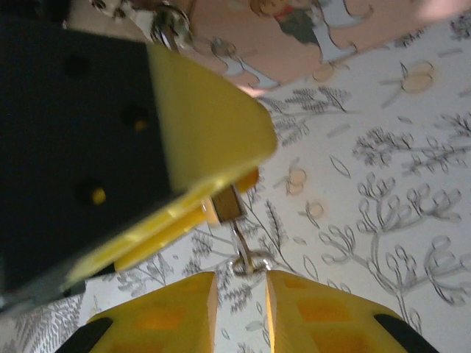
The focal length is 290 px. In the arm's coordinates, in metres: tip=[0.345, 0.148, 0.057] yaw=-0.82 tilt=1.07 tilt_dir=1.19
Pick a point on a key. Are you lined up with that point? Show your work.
Key: at (229, 204)
Where the gripper would land if lowered vertically: (241, 285)
Error right in the image ≈ 0.012 m (as if seen from straight overhead; perspective puts the point's pixel left of the landing spot)
Error up in the image ≈ 0.019 m
Image right, in the arm's axes = (cos(yaw), sin(yaw)) = (cos(-0.82), sin(-0.82)) = (0.682, -0.731)
Image up, in the arm's axes = (-sin(yaw), cos(yaw)) = (0.731, 0.682)
Move = error right × image right + error up × image up = 0.012 × (0.682, -0.731) + 0.019 × (0.731, 0.682) = (0.022, 0.004) m
Target = tip + move = (0.345, 0.148) + (0.022, 0.004) = (0.367, 0.152) m
Length of the move = √(0.022² + 0.004²) = 0.022 m
Lined up (within 0.02 m)? 0.022 ≥ 0.02, so no
